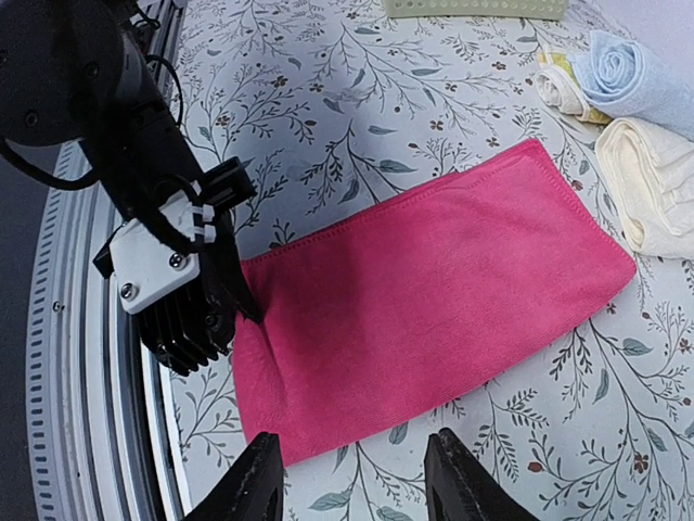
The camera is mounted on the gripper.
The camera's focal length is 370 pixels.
1. The pink towel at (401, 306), relative to the gripper: left side or right side?
Right.
2. How far ahead of the fingertips is the pink towel, measured along the gripper's pointing direction (cm)? A rough figure will do.
15 cm.
